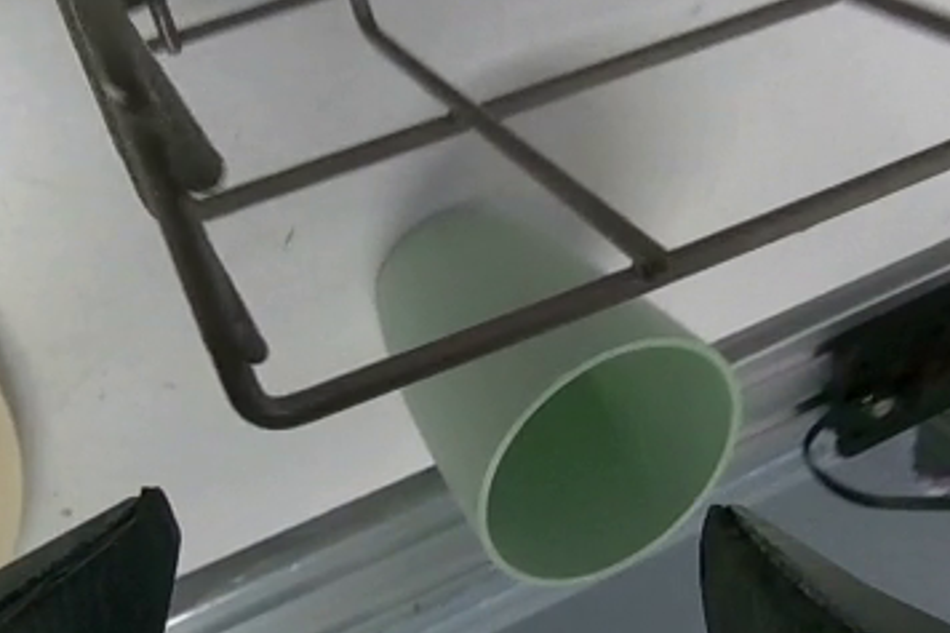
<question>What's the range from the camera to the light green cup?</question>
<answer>12.3 in</answer>
